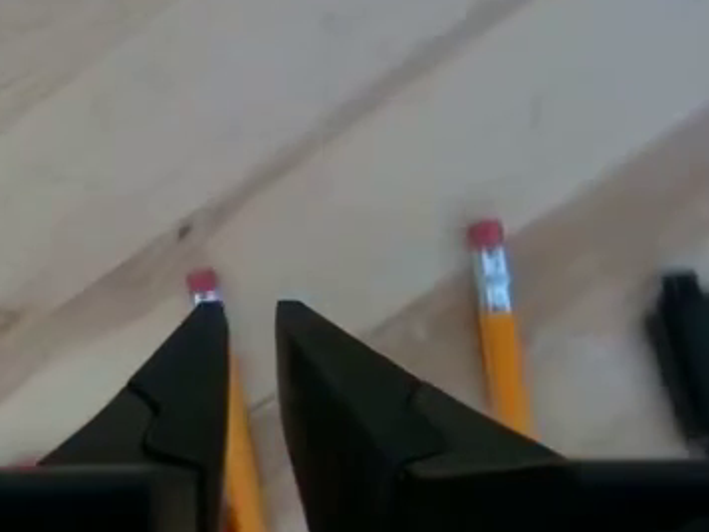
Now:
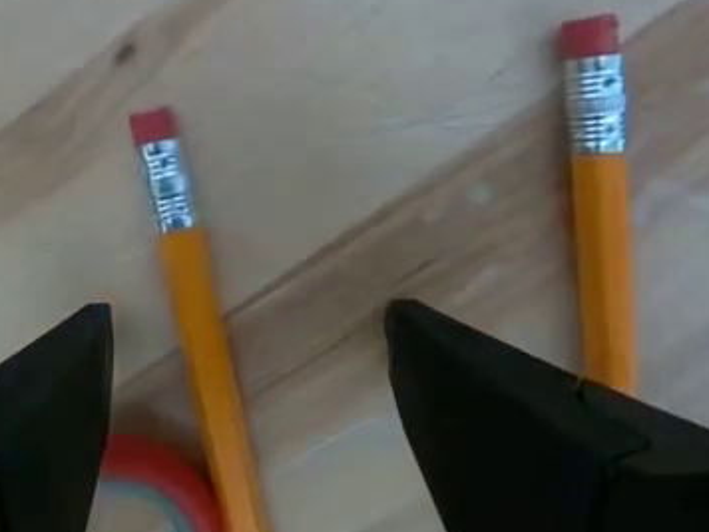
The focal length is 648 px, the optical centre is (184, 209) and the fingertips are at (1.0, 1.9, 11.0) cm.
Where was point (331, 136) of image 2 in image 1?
[321, 290]
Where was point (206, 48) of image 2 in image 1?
[238, 230]
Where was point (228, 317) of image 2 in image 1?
[250, 412]
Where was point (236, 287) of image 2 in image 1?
[255, 391]
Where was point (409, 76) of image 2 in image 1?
[373, 253]
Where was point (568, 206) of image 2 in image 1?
[481, 343]
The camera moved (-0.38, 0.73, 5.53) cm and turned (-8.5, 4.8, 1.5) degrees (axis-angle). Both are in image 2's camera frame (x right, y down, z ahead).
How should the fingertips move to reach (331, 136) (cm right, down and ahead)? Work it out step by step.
Match in image 1: (321, 290)
Lens distortion: small
Corrected for the turn = (321, 290) rotated by (8.5, -4.8, -1.5) degrees = (265, 190)
Parallax in x = 265 - 331 = -66 px
Pixels from centre = 265 - 184 = 81 px
Depth = (focal length * move right - pixels from centre * move ahead) / parallax = (648 * (-0.38) - 81 * 5.53) / (-66) = (-246.24 - 447.93) / (-66) = -694.17 / (-66) = 10.5 cm
Right of the camera = (x - centre x) * depth / focal length = (331 - 184) * 10.5 / 648 = 2.4 cm
Down from the camera = (y - centre y) * depth / focal length = (136 - 209) * 10.5 / 648 = -1.2 cm
From the fingertips = (right, down, depth) - fingertips = (2.4, -1.2, 10.5) - (1.0, 1.9, 11.0) = (1.4, -3.1, -0.5) cm
Between the fingers? no
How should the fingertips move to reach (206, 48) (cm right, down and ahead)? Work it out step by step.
Match in image 1: (238, 230)
Lens distortion: small
Corrected for the turn = (238, 230) rotated by (8.5, -4.8, -1.5) degrees = (183, 133)
Parallax in y = 133 - 48 = 85 px
Pixels from centre = 133 - 209 = -76 px
Depth = (focal length * move down - pixels from centre * move ahead) / parallax = (648 * 0.73 - (-76) * 5.53) / 85 = (473.04 - (-420.28)) / 85 = 893.32 / 85 = 10.5 cm
Right of the camera = (x - centre x) * depth / focal length = (206 - 184) * 10.5 / 648 = 0.4 cm
Down from the camera = (y - centre y) * depth / focal length = (48 - 209) * 10.5 / 648 = -2.6 cm
From the fingertips = (right, down, depth) - fingertips = (0.4, -2.6, 10.5) - (1.0, 1.9, 11.0) = (-0.6, -4.5, -0.5) cm
Between the fingers? no
